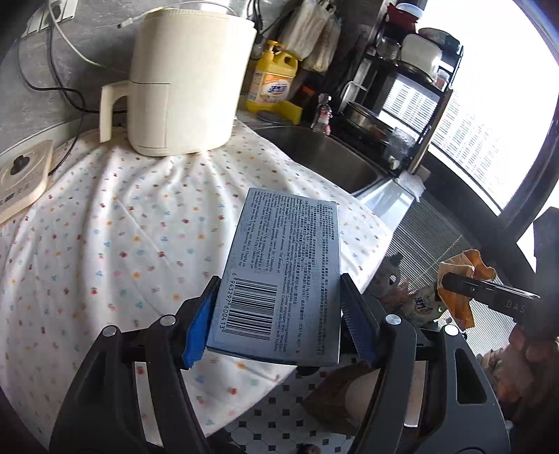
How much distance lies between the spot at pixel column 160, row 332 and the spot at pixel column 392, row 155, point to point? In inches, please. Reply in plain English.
About 27.5in.
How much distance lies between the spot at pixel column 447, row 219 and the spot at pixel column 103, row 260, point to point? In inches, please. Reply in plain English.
About 40.7in.
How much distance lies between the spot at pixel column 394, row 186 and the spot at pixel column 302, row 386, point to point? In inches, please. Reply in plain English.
About 40.5in.
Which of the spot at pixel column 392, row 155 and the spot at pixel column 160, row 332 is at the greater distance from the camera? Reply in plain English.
The more distant is the spot at pixel column 392, row 155.
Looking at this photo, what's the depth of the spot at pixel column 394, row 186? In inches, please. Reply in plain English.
It's 21.3in away.
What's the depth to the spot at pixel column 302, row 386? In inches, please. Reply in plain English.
Maybe 34.5in.
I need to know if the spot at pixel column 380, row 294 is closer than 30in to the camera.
Nope
